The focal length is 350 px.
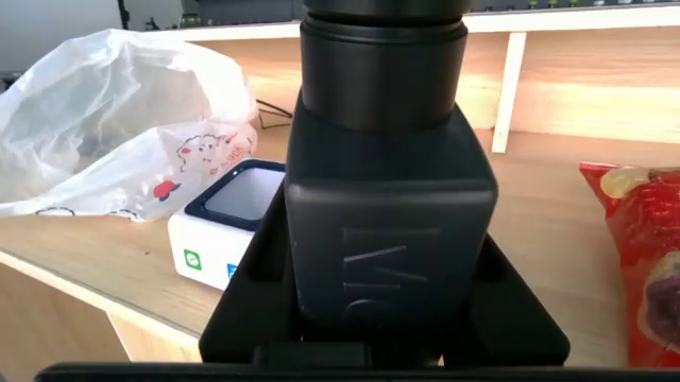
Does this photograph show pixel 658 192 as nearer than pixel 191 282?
Yes

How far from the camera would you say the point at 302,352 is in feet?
0.200

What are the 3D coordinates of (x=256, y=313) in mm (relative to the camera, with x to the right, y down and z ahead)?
(-17, 26, 72)

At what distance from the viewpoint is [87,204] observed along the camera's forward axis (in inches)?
13.84

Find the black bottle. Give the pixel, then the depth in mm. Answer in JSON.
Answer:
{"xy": [384, 180], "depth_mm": 58}

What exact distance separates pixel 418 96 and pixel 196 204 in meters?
0.264

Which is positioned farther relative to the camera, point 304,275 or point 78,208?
point 78,208

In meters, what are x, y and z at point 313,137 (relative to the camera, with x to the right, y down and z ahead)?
(-0.005, -0.010, 0.066)

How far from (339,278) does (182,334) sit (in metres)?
0.245

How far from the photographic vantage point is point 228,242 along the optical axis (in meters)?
0.251

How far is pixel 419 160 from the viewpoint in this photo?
0.200 ft

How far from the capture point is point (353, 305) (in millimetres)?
72

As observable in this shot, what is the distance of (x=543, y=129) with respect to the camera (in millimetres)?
502

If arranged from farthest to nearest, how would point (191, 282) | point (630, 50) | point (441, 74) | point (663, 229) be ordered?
1. point (630, 50)
2. point (191, 282)
3. point (663, 229)
4. point (441, 74)

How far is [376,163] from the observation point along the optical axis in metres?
0.060

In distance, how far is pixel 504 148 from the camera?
473 millimetres

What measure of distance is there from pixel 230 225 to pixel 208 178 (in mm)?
192

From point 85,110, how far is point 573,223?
0.628 meters
